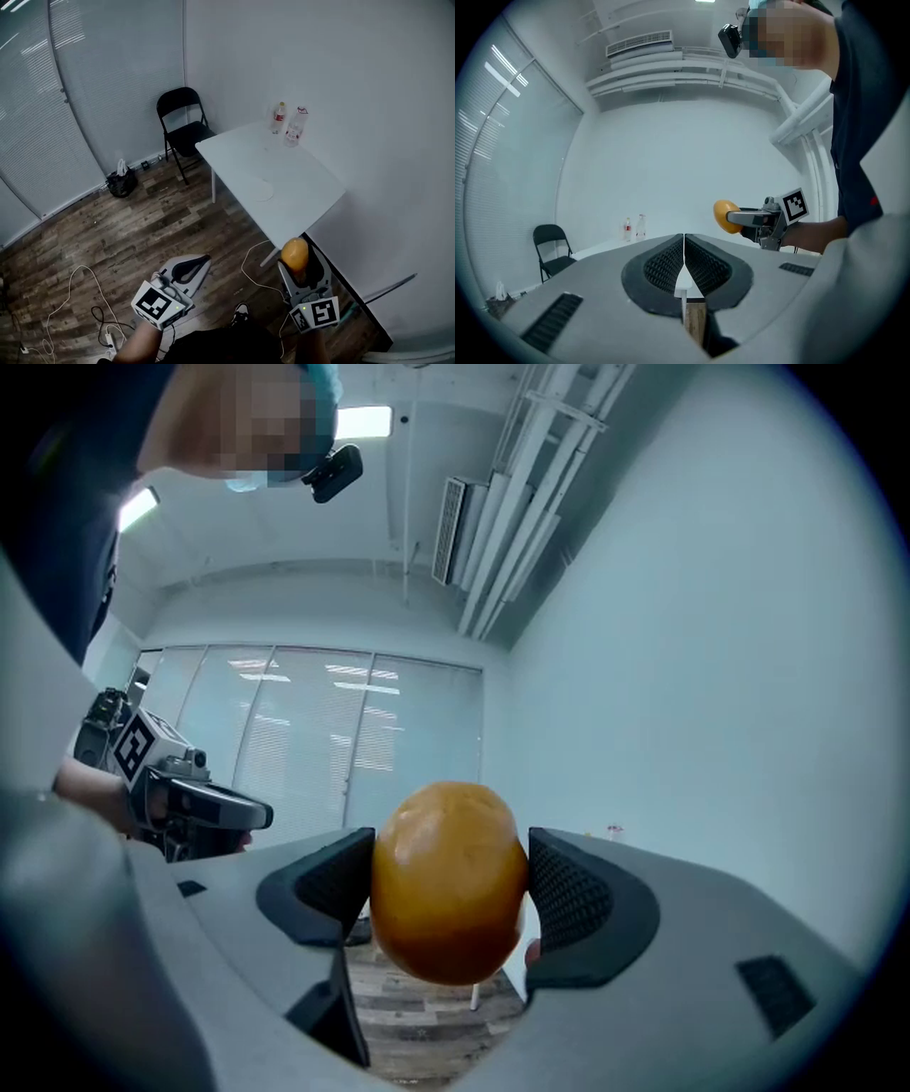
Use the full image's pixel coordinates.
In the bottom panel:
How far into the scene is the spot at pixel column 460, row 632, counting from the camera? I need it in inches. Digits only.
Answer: 91.8
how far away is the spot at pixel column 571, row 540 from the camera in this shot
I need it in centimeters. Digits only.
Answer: 122.0
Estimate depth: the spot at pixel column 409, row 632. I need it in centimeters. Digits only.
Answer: 224.5
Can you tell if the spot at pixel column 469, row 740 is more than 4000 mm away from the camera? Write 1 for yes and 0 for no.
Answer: 0
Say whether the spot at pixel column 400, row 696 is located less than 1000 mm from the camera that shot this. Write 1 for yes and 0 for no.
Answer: 0
